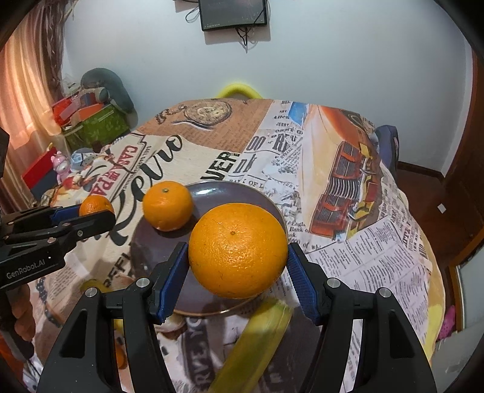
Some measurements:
How wide must the gripper open to fit around the orange at (237,245)? Round it. Reply in plain English.
Answer: I'd put it at 6 cm.
Of the dark round plate and the orange at (237,245), which lies nearer to the camera? Reply in plain English.
Answer: The closer one is the orange.
